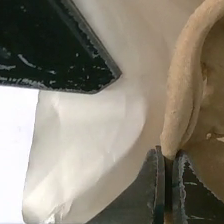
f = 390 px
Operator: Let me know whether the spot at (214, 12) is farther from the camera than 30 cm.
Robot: No
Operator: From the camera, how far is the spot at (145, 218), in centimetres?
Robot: 8.4 cm
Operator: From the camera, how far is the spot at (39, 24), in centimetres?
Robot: 11.8 cm
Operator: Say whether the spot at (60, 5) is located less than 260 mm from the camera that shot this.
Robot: Yes
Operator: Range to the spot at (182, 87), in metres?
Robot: 0.124 m
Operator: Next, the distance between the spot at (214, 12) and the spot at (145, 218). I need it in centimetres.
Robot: 6.9 cm
